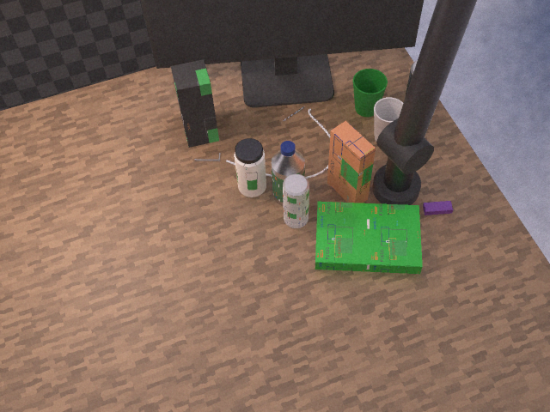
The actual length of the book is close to 0.21 m.
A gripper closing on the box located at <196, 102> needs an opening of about 0.07 m.
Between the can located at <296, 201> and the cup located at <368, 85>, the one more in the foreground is the can.
